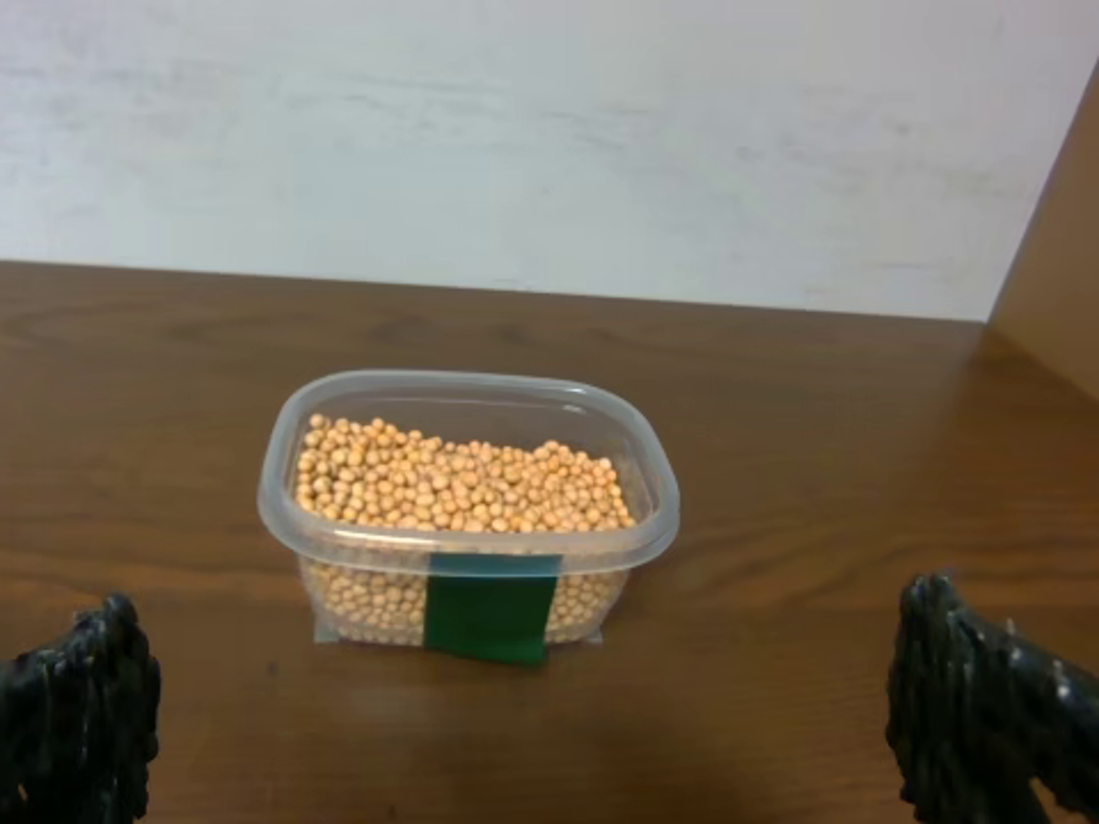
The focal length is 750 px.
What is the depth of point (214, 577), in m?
0.323
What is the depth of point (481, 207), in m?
0.588
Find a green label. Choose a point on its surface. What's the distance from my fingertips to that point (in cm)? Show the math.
Where the fingertips would meet: pixel (504, 681), depth: about 9.5 cm
Green label: pixel (491, 591), depth: about 26.9 cm
Forward = object depth - fingertip depth = 26.9 - 9.5 = 17.4 cm
Right of the fingertips: about -0.5 cm
Down from the fingertips: about 3.1 cm
Distance = sqrt(forward^2 + right^2 + down^2) = sqrt(17.4^2 + (-0.5)^2 + 3.1^2) = 17.7 cm
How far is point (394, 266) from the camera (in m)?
0.606
